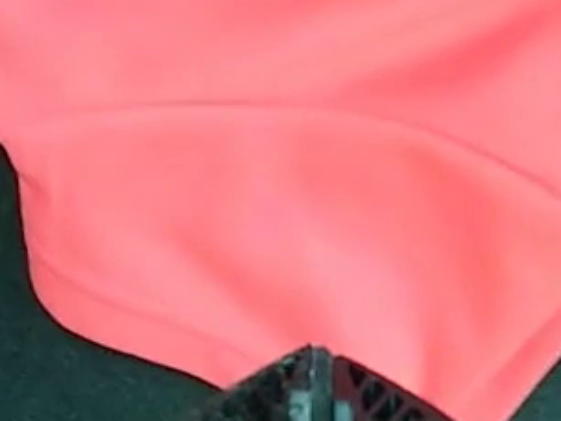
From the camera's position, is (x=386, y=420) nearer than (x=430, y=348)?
Yes

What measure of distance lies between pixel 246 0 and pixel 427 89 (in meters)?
0.045

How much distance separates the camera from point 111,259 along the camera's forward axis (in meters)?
0.209

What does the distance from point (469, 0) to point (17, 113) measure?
107mm

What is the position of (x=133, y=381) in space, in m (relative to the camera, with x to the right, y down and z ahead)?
(-0.039, 0.046, 0.229)

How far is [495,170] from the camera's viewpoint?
0.621 ft

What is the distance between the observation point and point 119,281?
21.0 cm

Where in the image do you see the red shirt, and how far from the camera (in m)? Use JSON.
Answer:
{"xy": [331, 85], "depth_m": 0.190}

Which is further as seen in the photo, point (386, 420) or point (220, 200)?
point (220, 200)

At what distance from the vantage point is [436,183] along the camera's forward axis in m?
0.193

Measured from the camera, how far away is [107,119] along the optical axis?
20.2cm

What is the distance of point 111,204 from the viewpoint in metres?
0.206

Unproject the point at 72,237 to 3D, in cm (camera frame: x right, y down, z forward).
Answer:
(-5.0, 0.7, 21.0)

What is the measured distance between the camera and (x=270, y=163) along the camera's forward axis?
0.196 metres

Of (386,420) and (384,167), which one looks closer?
(386,420)

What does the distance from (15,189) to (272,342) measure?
0.244 feet

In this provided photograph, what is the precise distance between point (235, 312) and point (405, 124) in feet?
0.201

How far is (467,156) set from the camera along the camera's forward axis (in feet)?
0.622
